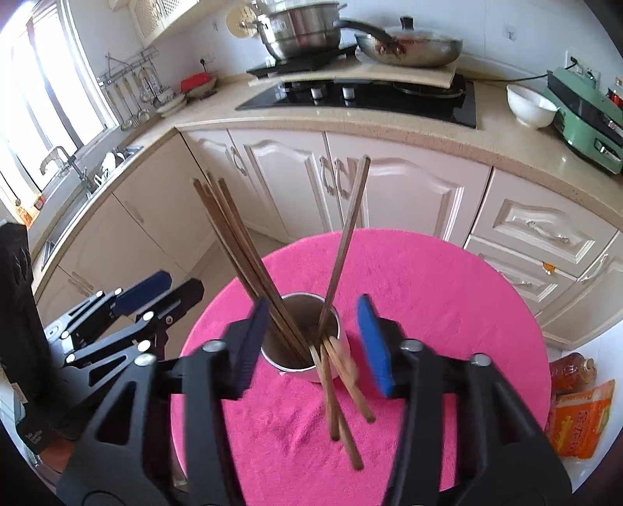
Query: Please tell me the depth of the surface at column 171, row 270 as seen from the camera. [cm] No need to be exact. Spell it out.
Result: One hundred fifteen centimetres
Query: How much farther into the scene does the surface at column 393, row 266 lie than the surface at column 296, row 426, in cm? No need to be exact. Spell it out.
Result: Eleven centimetres
Query: How long would a straight line from the surface at column 124, row 311 to the surface at column 282, row 229 be, in cm? No need to be exact. Spell it out.
Result: One hundred three centimetres
